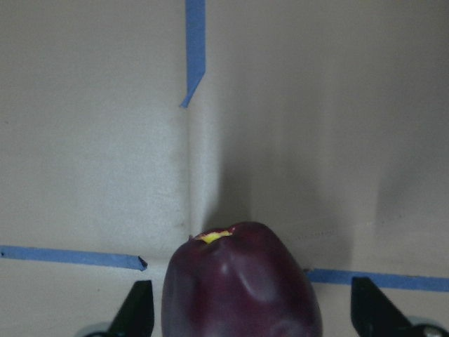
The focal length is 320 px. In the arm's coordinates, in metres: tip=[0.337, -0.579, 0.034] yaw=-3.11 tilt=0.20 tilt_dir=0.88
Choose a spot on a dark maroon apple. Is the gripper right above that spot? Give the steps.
Dark maroon apple: at (234, 283)
Where the gripper would land: (250, 288)
Error right in the image: about -0.006 m
Error up in the image: about 0.013 m
Image right, in the arm's axes = (cos(yaw), sin(yaw)) = (cos(-3.11), sin(-3.11)) = (-1.000, -0.032)
Image up, in the arm's axes = (-sin(yaw), cos(yaw)) = (0.032, -1.000)
Move = error right * image right + error up * image up = -0.006 * (-1.000, -0.032) + 0.013 * (0.032, -1.000) = (0.006, -0.013) m
New position = tip + move = (0.337, -0.579) + (0.006, -0.013) = (0.343, -0.592) m
Distance to move = sqrt(0.006^2 + (-0.013)^2) = 0.014 m
Lined up (within 0.02 m)? 0.014 < 0.02, so yes
